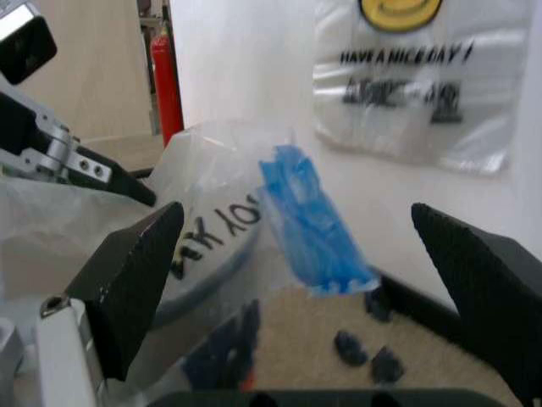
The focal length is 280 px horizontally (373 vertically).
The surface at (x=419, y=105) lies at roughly 40.8 cm from the camera.
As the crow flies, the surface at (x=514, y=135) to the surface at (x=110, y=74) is 214.2 cm.
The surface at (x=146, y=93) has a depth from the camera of 198.3 cm.
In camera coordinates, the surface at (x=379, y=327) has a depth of 49.5 cm.
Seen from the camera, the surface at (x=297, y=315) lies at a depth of 53.8 cm.
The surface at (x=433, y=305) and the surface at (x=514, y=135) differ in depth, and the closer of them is the surface at (x=514, y=135).
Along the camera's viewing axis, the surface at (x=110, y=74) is 186.0 cm out.
